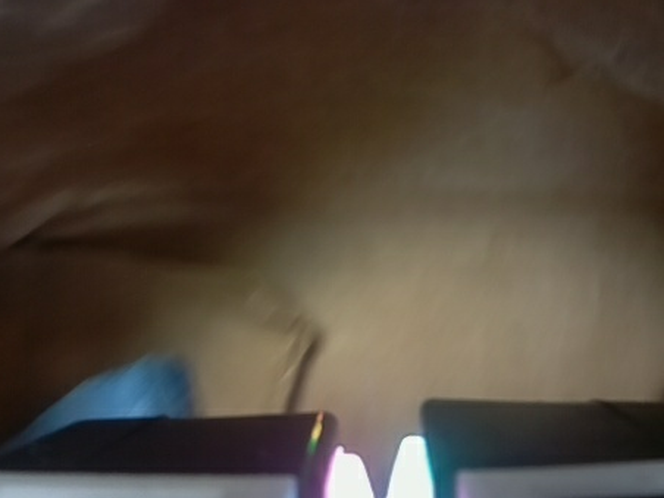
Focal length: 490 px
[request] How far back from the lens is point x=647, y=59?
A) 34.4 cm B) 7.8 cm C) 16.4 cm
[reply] B) 7.8 cm
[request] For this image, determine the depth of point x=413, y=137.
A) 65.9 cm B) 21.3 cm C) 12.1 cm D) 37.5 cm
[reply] C) 12.1 cm
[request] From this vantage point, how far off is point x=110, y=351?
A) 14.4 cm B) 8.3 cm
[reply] A) 14.4 cm
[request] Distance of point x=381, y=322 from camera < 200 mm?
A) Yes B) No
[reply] A) Yes
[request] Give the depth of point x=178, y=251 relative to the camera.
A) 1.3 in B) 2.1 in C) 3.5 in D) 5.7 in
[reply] D) 5.7 in
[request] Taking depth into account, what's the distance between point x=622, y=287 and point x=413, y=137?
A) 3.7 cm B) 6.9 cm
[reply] B) 6.9 cm
